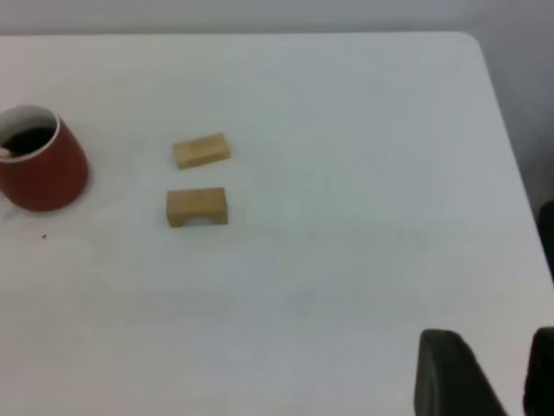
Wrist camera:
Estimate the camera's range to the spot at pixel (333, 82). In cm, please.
Estimated at 72.0 centimetres.
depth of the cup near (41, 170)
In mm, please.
Its depth is about 549 millimetres.
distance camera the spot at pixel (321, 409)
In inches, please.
It's roughly 18.8 inches from the lens.
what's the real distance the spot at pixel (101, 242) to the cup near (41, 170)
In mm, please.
They're about 92 millimetres apart.
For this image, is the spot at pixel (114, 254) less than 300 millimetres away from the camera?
No
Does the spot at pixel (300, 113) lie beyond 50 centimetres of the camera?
Yes
